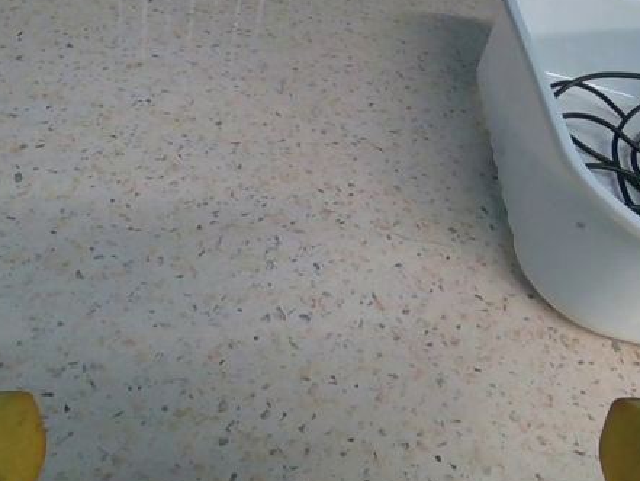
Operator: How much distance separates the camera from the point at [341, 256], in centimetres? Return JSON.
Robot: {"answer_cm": 23.7}
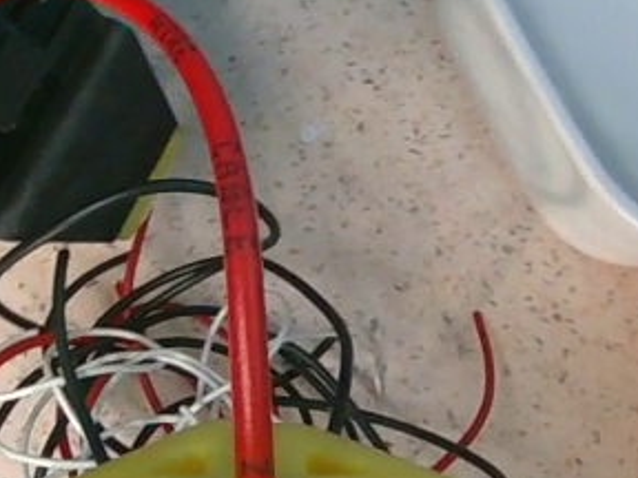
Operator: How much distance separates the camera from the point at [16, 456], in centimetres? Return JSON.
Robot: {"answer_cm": 25.8}
